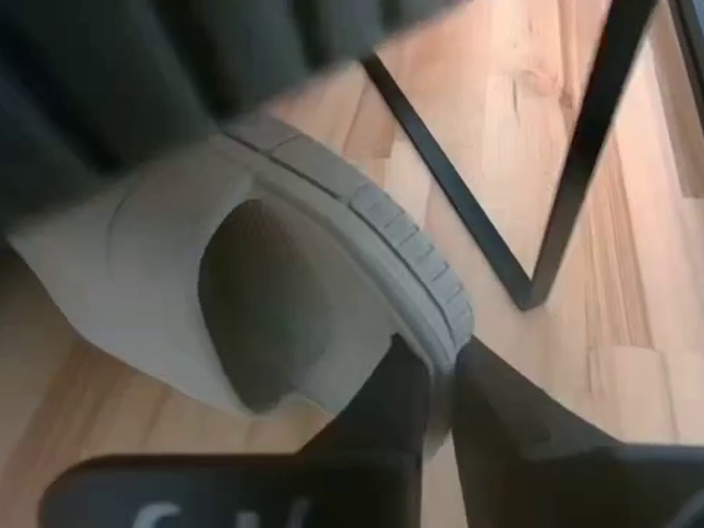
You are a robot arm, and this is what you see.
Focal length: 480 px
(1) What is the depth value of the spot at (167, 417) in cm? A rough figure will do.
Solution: 19 cm
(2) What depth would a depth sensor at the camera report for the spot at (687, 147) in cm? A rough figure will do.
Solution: 23 cm
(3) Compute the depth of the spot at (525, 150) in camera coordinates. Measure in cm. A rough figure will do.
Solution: 24 cm
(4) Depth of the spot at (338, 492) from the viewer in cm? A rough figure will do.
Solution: 4 cm
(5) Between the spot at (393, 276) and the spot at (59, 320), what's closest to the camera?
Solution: the spot at (393, 276)
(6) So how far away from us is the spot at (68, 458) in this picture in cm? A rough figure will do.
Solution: 19 cm
